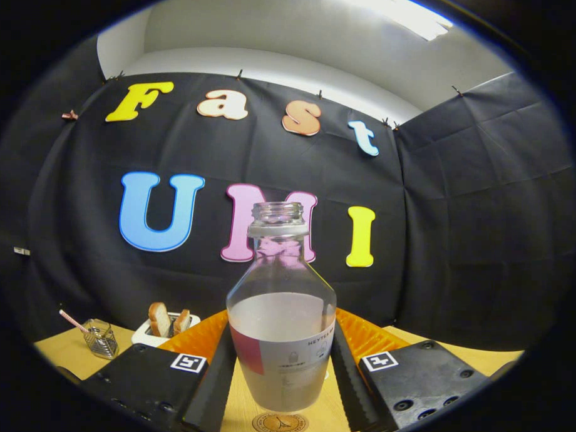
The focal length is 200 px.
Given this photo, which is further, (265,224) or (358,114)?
(358,114)

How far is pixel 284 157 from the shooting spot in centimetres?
77.9

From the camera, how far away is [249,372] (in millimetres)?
90

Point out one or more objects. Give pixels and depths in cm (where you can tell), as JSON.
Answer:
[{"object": "round wooden coaster", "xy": [280, 423]}, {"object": "bottle", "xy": [281, 322], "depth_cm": 8.6}]

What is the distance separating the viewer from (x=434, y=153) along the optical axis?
36.88 inches

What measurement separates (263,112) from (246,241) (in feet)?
2.107

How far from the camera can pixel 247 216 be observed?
0.660 m

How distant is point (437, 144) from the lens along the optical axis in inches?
35.88

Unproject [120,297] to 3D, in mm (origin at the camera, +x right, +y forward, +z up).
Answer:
(-528, 431, -285)

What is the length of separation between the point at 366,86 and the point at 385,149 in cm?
85.5

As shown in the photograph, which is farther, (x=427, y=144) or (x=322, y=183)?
(x=427, y=144)

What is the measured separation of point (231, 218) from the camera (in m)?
0.644

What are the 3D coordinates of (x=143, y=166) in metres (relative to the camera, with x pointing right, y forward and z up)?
(-0.495, 0.557, 0.199)

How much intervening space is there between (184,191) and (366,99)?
149.0 cm

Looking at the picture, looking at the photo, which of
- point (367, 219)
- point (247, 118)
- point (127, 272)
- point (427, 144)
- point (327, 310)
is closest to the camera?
point (327, 310)

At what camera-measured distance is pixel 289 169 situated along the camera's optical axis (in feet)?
2.540

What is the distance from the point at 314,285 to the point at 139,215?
0.642 m

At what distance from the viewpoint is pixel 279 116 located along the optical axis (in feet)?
2.718
